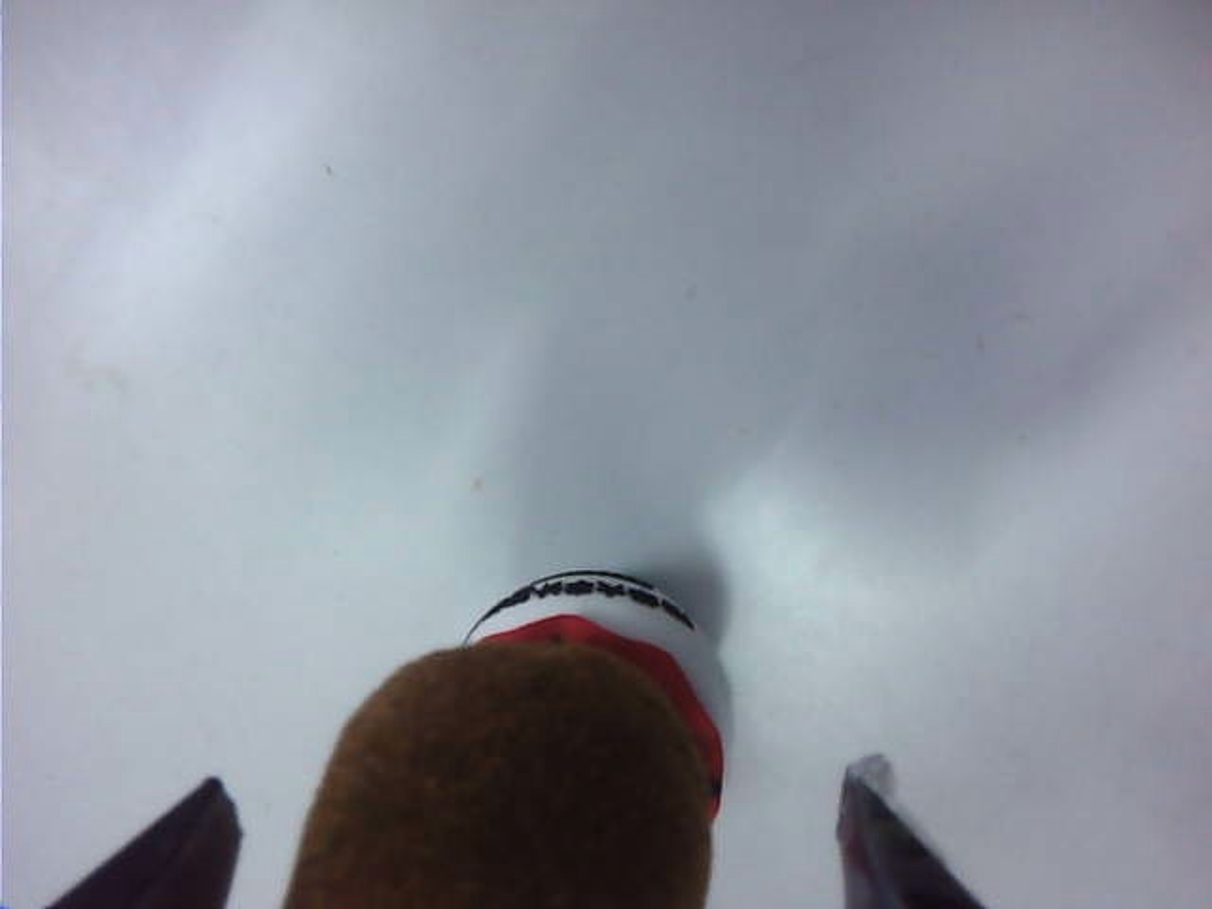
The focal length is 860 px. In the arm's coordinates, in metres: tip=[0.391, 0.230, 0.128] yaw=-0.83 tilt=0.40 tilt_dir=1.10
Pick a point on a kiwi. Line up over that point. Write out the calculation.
Kiwi: pixel (504, 777)
Spot straight below the gripper: (536, 786)
Offset right in the image: about -0.002 m
Offset up in the image: about 0.003 m
Image right, in the arm's axes = (cos(yaw), sin(yaw)) = (cos(-0.83), sin(-0.83)) = (0.675, -0.738)
Image up, in the arm's axes = (-sin(yaw), cos(yaw)) = (0.738, 0.675)
Move = offset right * image right + offset up * image up = -0.002 * (0.675, -0.738) + 0.003 * (0.738, 0.675) = (0.001, 0.004) m
Target = tip + move = (0.391, 0.230) + (0.001, 0.004) = (0.392, 0.234) m
Length of the move = sqrt(0.001^2 + 0.004^2) = 0.004 m
Lined up before the move (within 0.02 m)? 0.004 < 0.02, so yes
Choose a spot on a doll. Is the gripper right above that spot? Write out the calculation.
Doll: pixel (695, 652)
Spot straight below the gripper: (536, 786)
Offset right in the image: about 0.012 m
Offset up in the image: about -0.015 m, after correcting for the viewing angle (in raw pixels, the point is above the landing spot)
Image right, in the arm's axes = (cos(yaw), sin(yaw)) = (cos(-0.83), sin(-0.83)) = (0.675, -0.738)
Image up, in the arm's axes = (-sin(yaw), cos(yaw)) = (0.738, 0.675)
Move = offset right * image right + offset up * image up = 0.012 * (0.675, -0.738) + (-0.015) * (0.738, 0.675) = (-0.003, -0.019) m
Target = tip + move = (0.391, 0.230) + (-0.003, -0.019) = (0.388, 0.211) m
Length of the move = sqrt((-0.003)^2 + (-0.019)^2) = 0.019 m
Lined up (within 0.02 m)? 0.019 < 0.02, so yes
